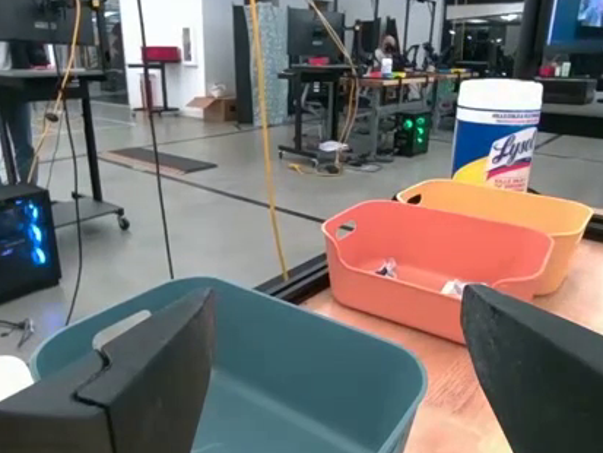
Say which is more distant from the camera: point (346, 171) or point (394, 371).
Between point (346, 171) and point (394, 371), the object deeper in the scene is point (346, 171).
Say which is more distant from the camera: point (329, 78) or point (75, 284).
Between point (329, 78) and point (75, 284), the object deeper in the scene is point (329, 78).
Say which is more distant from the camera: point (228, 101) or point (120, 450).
Between point (228, 101) and point (120, 450), the object deeper in the scene is point (228, 101).
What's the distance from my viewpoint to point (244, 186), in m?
Seen from the camera, point (244, 186) lies at a depth of 3.17 meters.
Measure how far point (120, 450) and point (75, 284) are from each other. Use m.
The distance from point (120, 450) to point (75, 284) is 2.17 meters.
